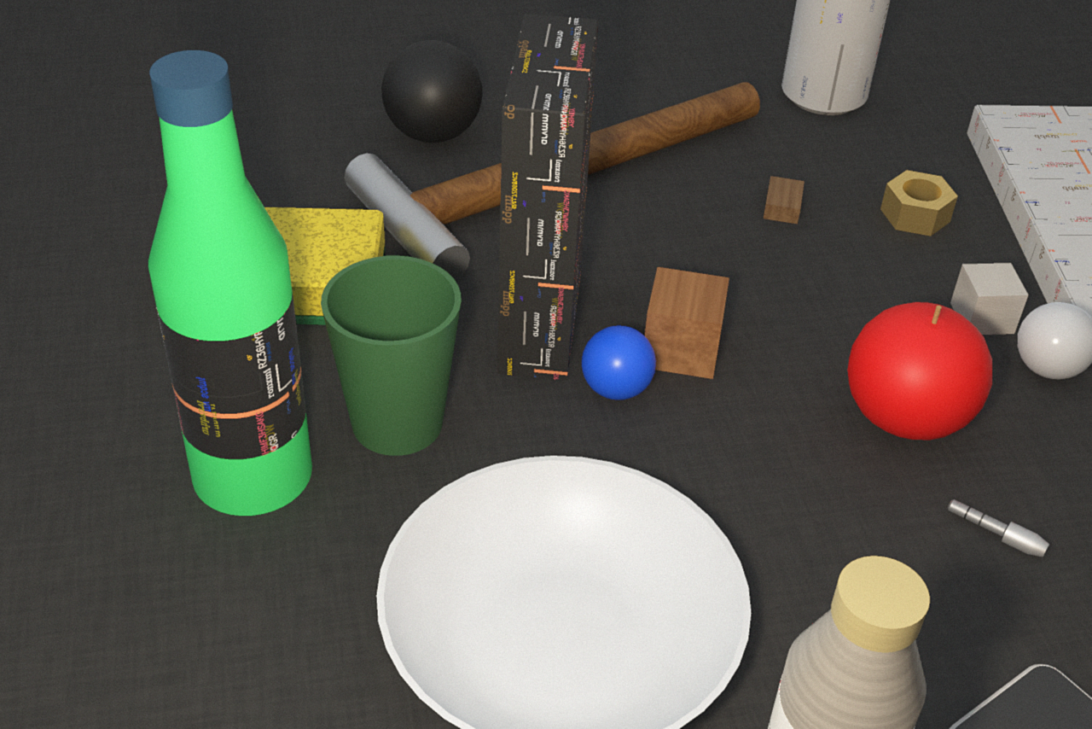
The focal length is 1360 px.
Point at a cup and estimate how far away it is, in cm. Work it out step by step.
Position in the image: (393, 372)
Opposite edges: (379, 257), (428, 445)
Apparent size = √((428 - 379)² + (445 - 257)²) = 194 px
Real size ≈ 10.0 cm
Distance from the camera = focal length · real size / apparent size = 1360 · 10.0 / 194 = 70.1 cm
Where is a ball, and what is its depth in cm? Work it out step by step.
Position in the image: (1056, 341)
Opposite edges: (1054, 302), (1054, 378)
Apparent size = 378 - 302 = 76 px
Real size ≈ 4.2 cm
Distance from the camera = focal length · real size / apparent size = 1360 · 4.2 / 76 = 75.2 cm
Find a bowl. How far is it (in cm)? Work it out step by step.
Position in the image: (563, 599)
Opposite edges: (377, 592), (748, 592)
Apparent size = 748 - 377 = 371 px
Real size ≈ 16.3 cm
Distance from the camera = focal length · real size / apparent size = 1360 · 16.3 / 371 = 59.8 cm
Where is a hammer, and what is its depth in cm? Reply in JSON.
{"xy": [482, 188], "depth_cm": 84.2}
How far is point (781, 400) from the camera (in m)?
0.74
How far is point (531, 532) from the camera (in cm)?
65.4
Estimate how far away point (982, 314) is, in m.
0.78
